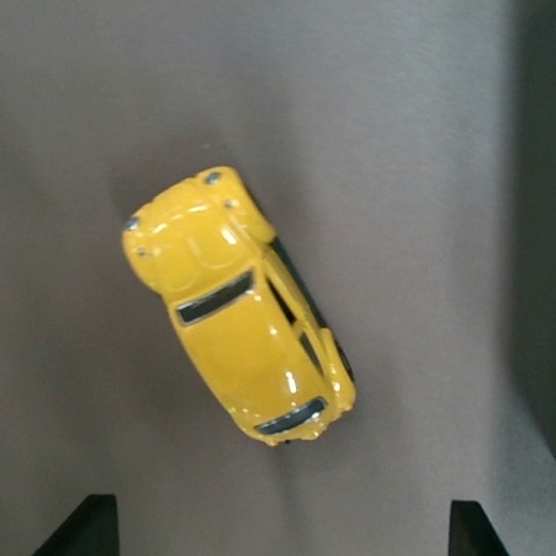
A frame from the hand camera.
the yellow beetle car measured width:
0.048 m
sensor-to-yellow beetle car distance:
0.187 m
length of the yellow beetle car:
0.101 m
